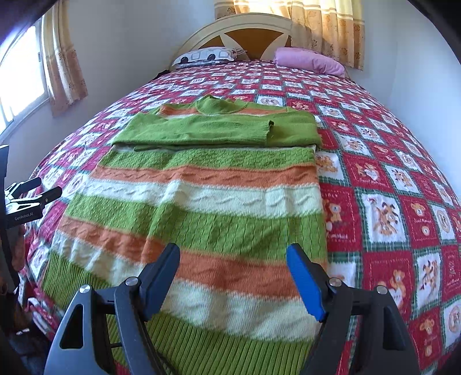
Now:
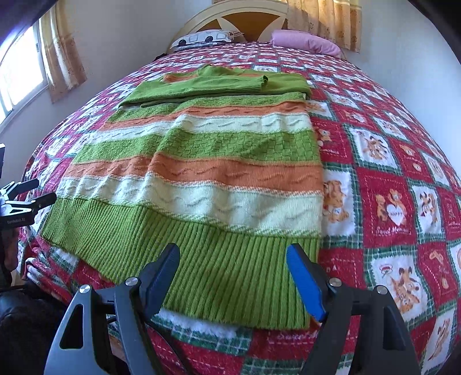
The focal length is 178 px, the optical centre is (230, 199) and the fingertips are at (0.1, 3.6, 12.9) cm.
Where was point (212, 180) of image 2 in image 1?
[210, 285]
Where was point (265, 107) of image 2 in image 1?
[270, 173]
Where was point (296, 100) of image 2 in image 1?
[306, 164]
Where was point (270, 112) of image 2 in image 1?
[276, 184]
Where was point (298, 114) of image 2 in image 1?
[307, 186]
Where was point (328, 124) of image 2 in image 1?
[340, 193]
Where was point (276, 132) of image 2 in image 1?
[281, 217]
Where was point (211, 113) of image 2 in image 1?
[208, 179]
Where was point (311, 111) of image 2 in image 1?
[322, 173]
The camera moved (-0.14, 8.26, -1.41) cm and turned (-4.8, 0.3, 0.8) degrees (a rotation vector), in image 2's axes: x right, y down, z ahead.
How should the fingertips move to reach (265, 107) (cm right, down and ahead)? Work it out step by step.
In image 1: (270, 173)
Lens distortion: too large to triangulate
Estimated depth ≈ 23.5 cm
Right of the camera ≈ 5.1 cm
Down from the camera ≈ -13.6 cm
From the fingertips = (right, down, depth) − fingertips = (5.1, -13.6, 23.5) − (0.1, 3.6, 12.9) = (5.0, -17.2, 10.6) cm
Is that point where the fingertips would close? no
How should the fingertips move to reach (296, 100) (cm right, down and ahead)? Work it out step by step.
In image 1: (306, 164)
Lens distortion: too large to triangulate
Estimated depth ≈ 22.5 cm
Right of the camera ≈ 9.9 cm
Down from the camera ≈ -14.9 cm
From the fingertips = (right, down, depth) − fingertips = (9.9, -14.9, 22.5) − (0.1, 3.6, 12.9) = (9.8, -18.5, 9.6) cm
Is that point where the fingertips would close? no
